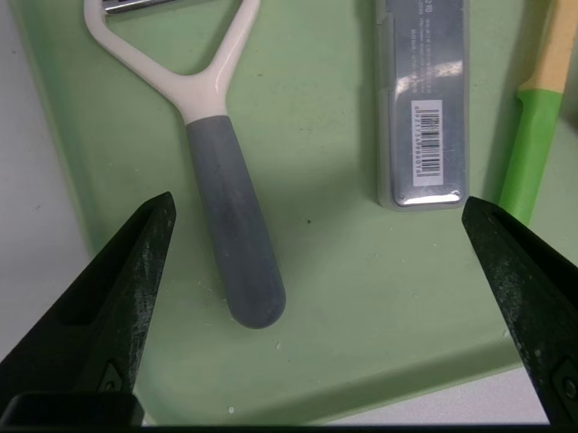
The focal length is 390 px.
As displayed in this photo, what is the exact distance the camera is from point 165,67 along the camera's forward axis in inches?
6.16

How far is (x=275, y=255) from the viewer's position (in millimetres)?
170

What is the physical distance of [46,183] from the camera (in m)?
0.158

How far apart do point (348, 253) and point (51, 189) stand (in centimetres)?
12.8

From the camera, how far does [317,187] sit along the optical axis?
6.63 inches

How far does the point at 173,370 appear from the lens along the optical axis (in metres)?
0.171

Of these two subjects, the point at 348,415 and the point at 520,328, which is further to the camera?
the point at 348,415

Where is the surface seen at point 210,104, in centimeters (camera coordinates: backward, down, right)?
(-14.9, -4.3, -3.0)

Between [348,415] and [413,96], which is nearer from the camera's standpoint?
[413,96]

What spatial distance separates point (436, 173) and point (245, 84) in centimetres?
8.7

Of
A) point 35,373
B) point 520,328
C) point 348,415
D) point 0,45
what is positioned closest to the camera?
point 35,373

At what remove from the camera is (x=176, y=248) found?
0.165 m

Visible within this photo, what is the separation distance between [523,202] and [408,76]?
74 millimetres

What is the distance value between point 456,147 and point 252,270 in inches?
3.78

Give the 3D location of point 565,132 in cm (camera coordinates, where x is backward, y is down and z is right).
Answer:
(-17.7, -3.9, 12.6)

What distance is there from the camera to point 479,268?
0.591 ft

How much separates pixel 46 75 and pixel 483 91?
183 millimetres

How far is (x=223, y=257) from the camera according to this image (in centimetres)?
15.0

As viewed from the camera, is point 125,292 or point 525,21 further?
point 525,21

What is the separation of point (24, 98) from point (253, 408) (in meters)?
0.164

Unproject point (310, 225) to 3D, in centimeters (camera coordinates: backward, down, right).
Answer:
(-17.0, 0.4, 1.0)

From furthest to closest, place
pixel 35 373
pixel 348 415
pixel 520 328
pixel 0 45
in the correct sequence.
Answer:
pixel 348 415 → pixel 0 45 → pixel 520 328 → pixel 35 373

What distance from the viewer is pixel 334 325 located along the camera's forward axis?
17.6 centimetres
